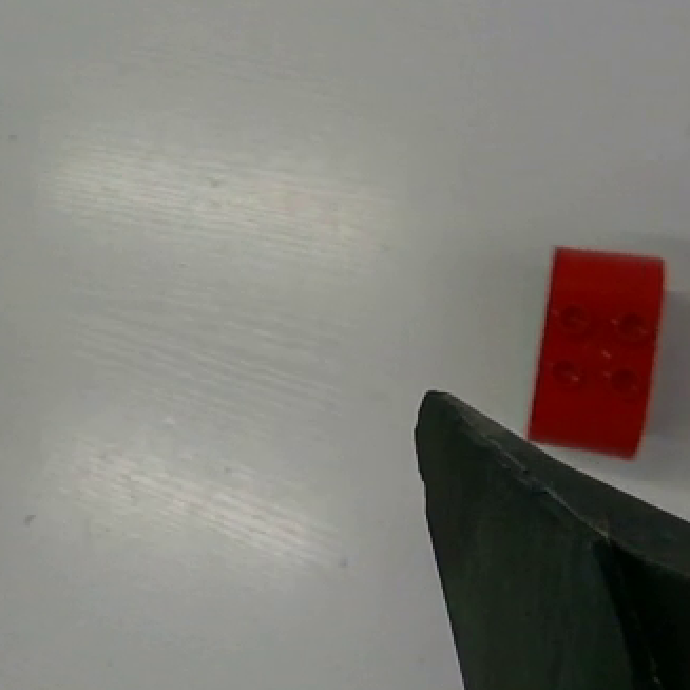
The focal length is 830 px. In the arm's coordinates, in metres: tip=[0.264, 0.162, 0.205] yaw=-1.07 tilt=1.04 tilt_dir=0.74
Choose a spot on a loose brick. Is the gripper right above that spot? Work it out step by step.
Loose brick: pixel (598, 351)
Going straight down, the gripper lands at: (395, 408)
Gap right in the image ≈ 0.071 m
Gap up in the image ≈ 0.017 m
Image right, in the arm's axes = (cos(yaw), sin(yaw)) = (cos(-1.07), sin(-1.07)) = (0.480, -0.877)
Image up, in the arm's axes = (-sin(yaw), cos(yaw)) = (0.877, 0.480)
Move = gap right × image right + gap up × image up = 0.071 × (0.480, -0.877) + 0.017 × (0.877, 0.480) = (0.049, -0.054) m
New position = tip + move = (0.264, 0.162) + (0.049, -0.054) = (0.313, 0.108) m
Distance to move = √(0.049² + (-0.054)²) = 0.073 m
Lined up (within 0.02 m)? 0.073 ≥ 0.02, so no
